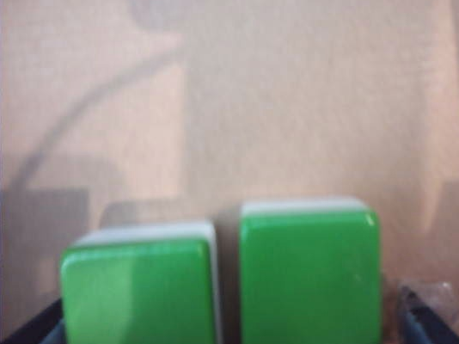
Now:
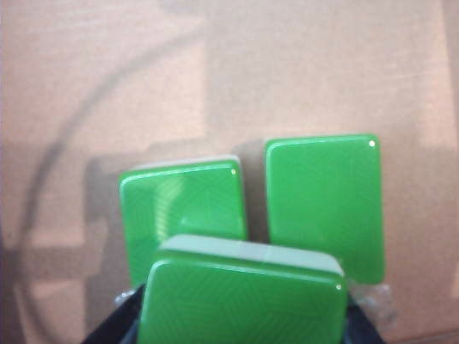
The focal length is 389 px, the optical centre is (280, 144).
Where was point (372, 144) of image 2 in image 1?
moved
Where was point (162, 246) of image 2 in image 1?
out of view
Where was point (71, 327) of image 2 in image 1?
out of view
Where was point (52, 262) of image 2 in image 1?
out of view
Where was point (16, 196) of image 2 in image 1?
out of view
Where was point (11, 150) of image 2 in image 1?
out of view
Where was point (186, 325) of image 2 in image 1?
out of view
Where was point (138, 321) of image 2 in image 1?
on the gripper
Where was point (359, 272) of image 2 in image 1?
out of view
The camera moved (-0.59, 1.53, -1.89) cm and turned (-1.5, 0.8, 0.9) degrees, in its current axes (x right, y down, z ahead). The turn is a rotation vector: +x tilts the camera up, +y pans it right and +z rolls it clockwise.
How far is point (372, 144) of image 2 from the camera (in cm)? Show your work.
Match in image 1: it moved, so can't triangulate
Estimated depth ~ 10.7 cm
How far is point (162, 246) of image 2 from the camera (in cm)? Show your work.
Match in image 1: out of view, so can't triangulate
Estimated depth ~ 8.5 cm
